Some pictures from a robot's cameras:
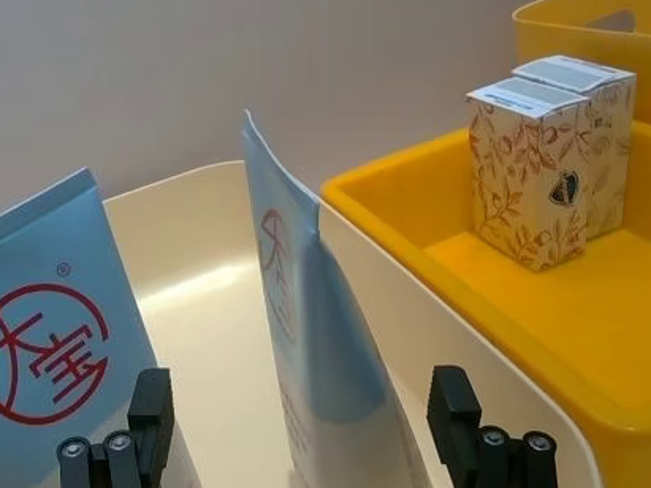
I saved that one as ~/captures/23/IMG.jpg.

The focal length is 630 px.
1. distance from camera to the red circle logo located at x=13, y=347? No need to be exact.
16 centimeters
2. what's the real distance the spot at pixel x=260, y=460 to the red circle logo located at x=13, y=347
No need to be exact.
17 centimeters
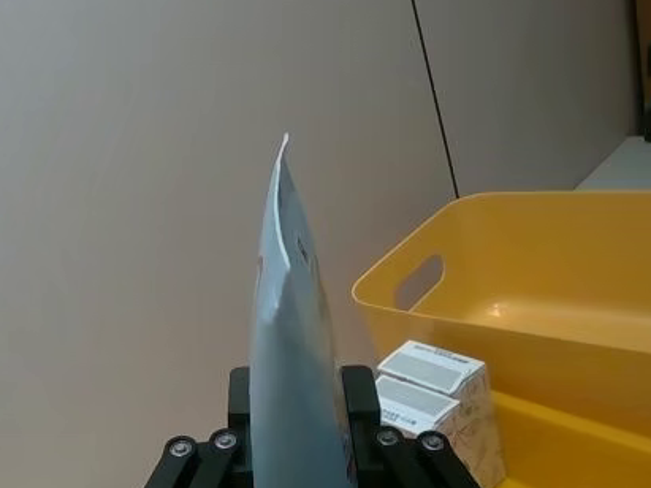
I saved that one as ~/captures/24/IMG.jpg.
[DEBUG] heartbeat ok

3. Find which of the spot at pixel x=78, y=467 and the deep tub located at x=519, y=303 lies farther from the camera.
the deep tub located at x=519, y=303
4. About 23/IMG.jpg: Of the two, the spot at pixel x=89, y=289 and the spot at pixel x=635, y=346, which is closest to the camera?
the spot at pixel x=89, y=289
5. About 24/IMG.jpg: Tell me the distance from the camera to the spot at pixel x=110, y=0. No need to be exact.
38 centimeters
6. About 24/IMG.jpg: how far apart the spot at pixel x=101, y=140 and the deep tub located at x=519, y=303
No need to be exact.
42 centimeters
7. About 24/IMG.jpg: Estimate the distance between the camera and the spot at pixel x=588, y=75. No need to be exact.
83 centimeters
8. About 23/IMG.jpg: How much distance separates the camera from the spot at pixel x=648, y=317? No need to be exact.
33 centimeters
